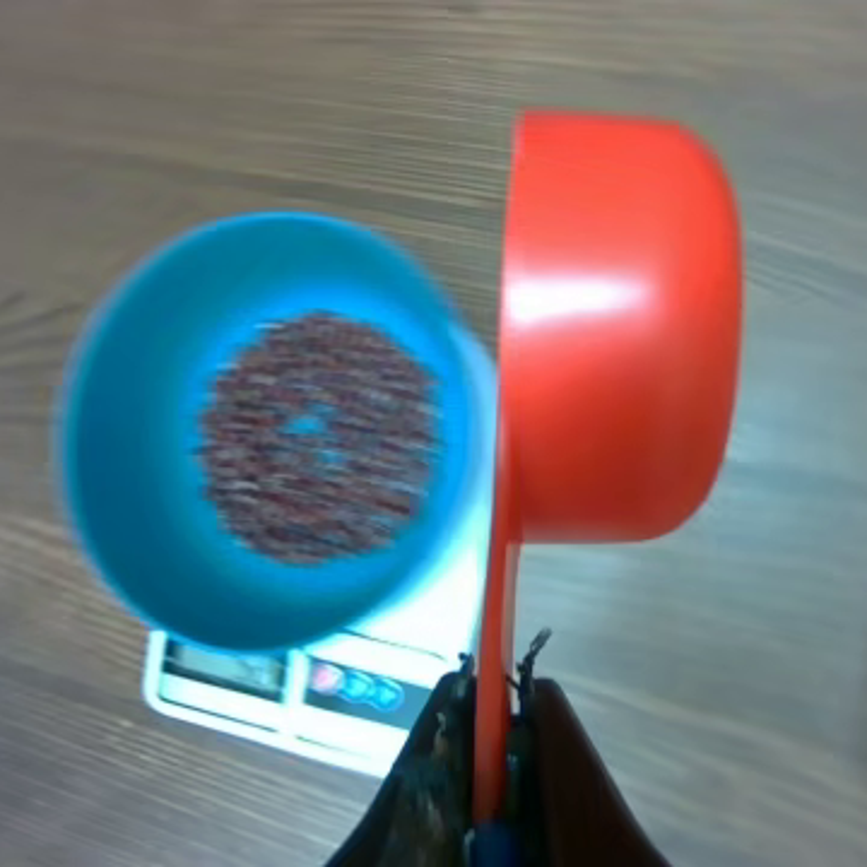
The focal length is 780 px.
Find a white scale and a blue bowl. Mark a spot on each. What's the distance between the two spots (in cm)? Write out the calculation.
White scale: at (323, 699), depth ≈ 36.0 cm
Blue bowl: at (254, 268), depth ≈ 32.6 cm
Gap in the image plane ≈ 19.3 cm
Depth gap = 36.0 − 32.6 = 3.4 cm
Distance = √(gap in the image plane² + depth gap²) = √(19.3² + 3.4²) = 19.6 cm
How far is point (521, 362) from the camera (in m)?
0.090
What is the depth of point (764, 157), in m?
0.378
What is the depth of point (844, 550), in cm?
35.0
